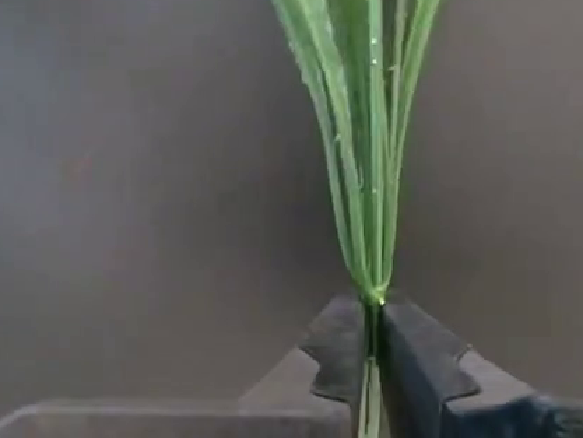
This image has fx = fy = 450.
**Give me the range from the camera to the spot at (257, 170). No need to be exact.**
The depth is 12 centimeters.

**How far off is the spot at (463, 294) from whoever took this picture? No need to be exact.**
It's 12 centimeters away.

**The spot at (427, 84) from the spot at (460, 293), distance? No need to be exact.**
It comes to 6 centimeters.

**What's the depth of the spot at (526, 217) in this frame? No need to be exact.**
That's 11 centimeters.

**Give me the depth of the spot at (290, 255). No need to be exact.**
Maybe 12 centimeters.

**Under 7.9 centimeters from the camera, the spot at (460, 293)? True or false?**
false

